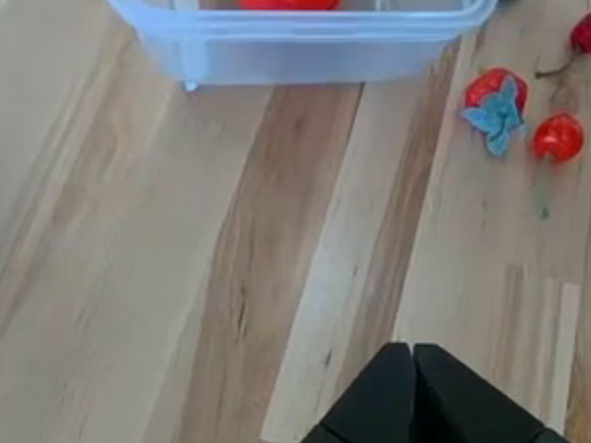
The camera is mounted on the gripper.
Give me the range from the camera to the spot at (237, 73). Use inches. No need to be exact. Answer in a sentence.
Its depth is about 12 inches.

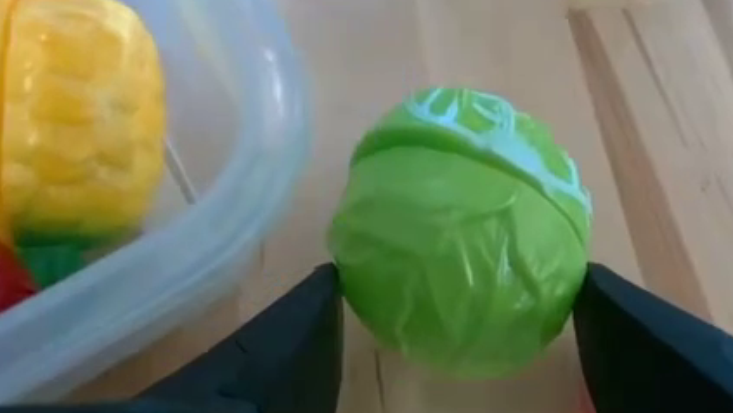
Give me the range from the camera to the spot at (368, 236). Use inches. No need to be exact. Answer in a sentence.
Its depth is about 4 inches.

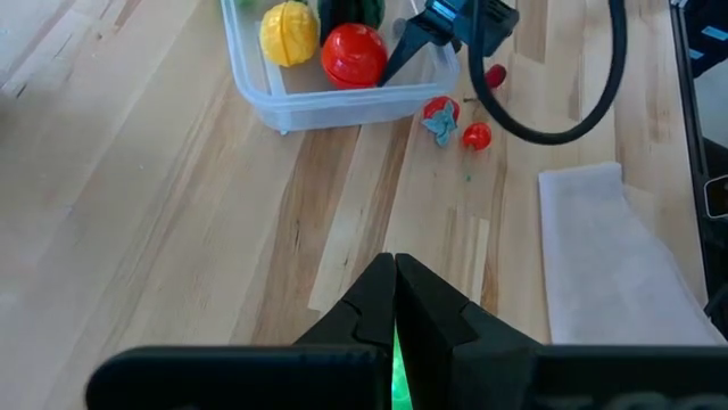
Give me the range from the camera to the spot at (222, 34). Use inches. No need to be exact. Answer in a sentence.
Its depth is about 13 inches.

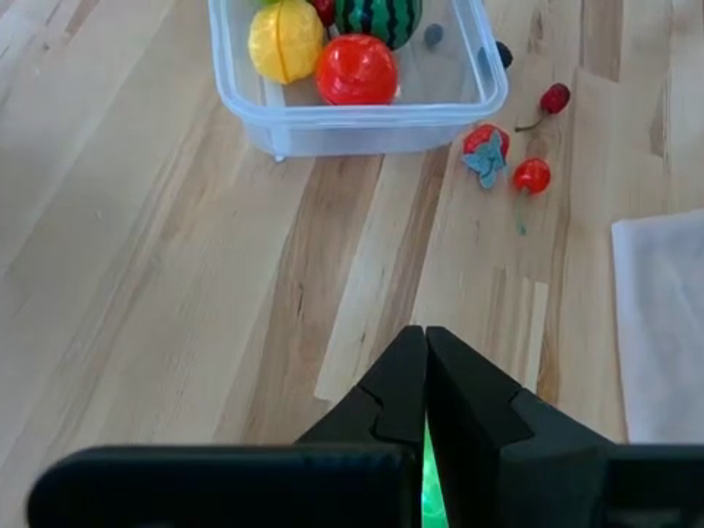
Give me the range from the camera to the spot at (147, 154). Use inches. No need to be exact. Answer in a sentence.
Its depth is about 12 inches.

